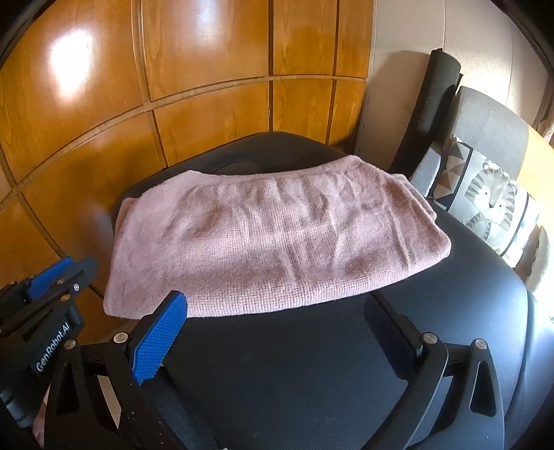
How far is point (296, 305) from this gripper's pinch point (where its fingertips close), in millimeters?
99

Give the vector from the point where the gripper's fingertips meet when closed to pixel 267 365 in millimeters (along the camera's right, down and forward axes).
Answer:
(-7, 98, 52)

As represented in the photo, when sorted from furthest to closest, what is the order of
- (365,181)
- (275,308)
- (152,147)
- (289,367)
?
1. (152,147)
2. (365,181)
3. (275,308)
4. (289,367)

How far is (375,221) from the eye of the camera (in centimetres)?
29.3

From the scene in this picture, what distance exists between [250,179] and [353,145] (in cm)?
112.2

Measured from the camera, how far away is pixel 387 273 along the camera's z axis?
0.23 meters

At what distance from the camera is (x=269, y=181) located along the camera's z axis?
34.0 centimetres

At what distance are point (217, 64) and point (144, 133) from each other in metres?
0.25

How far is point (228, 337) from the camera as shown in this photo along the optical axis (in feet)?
0.66

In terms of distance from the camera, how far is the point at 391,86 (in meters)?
0.85

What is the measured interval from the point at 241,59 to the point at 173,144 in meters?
0.30

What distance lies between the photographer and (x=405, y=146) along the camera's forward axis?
84.6 cm

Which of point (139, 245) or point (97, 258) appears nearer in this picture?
point (139, 245)

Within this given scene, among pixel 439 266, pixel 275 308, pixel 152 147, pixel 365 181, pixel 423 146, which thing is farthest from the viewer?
pixel 423 146

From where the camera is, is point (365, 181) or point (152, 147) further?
point (152, 147)

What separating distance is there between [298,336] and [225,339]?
78mm

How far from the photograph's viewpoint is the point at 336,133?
3.271ft

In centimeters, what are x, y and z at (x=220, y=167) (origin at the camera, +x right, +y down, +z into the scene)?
(-12.0, -14.5, 45.6)

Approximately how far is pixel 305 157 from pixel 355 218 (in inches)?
9.81

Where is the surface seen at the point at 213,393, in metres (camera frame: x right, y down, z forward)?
(-0.060, 0.160, 0.158)

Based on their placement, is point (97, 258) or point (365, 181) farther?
point (97, 258)

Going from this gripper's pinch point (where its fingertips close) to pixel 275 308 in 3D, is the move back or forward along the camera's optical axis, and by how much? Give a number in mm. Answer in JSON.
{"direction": "forward", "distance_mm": 84}

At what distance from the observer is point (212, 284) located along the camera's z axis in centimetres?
21.9

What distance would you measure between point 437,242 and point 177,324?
329 millimetres

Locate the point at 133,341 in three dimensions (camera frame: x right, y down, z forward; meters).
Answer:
(-0.056, 0.044, 0.063)

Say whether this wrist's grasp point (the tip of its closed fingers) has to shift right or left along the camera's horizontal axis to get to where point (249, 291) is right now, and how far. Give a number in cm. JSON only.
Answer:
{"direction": "left", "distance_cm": 2.6}

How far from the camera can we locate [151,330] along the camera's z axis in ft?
0.24
